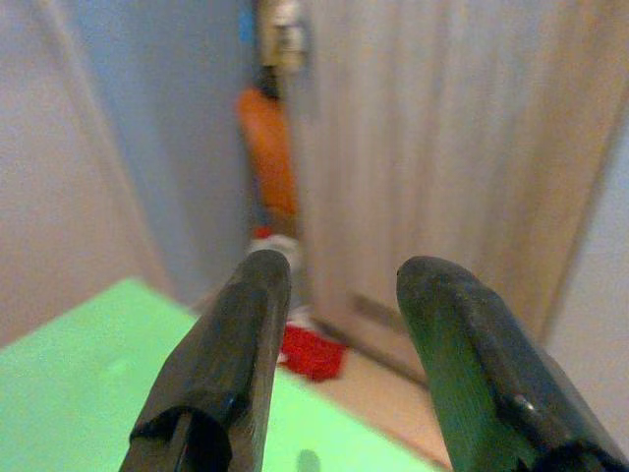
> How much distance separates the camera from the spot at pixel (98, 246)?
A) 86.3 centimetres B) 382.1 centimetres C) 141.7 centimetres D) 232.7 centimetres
A) 86.3 centimetres
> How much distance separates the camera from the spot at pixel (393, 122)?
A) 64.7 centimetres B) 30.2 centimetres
A) 64.7 centimetres
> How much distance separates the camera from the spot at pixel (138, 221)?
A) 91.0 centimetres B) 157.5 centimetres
A) 91.0 centimetres
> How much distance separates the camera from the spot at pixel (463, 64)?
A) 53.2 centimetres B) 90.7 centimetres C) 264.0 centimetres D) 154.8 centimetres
A) 53.2 centimetres
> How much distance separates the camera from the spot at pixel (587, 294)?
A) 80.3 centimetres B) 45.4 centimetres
B) 45.4 centimetres
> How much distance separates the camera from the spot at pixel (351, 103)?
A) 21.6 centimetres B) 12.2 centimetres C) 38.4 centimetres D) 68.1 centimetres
D) 68.1 centimetres
